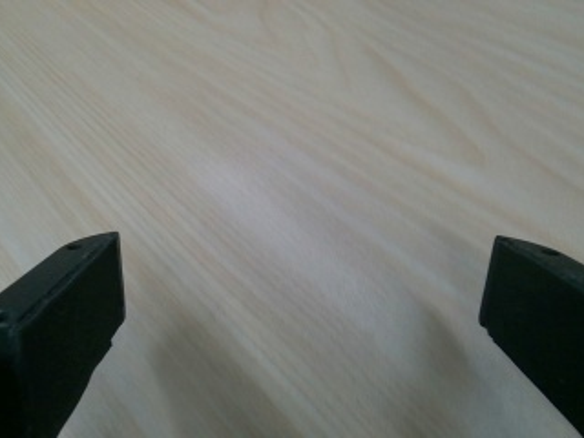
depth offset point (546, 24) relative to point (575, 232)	4.9 cm.
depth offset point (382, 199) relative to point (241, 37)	-3.5 cm.
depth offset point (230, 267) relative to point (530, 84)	-4.2 cm.
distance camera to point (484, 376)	10.8 cm.
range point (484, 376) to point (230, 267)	7.5 cm.
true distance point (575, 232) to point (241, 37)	14.2 cm.
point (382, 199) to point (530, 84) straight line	8.3 cm.
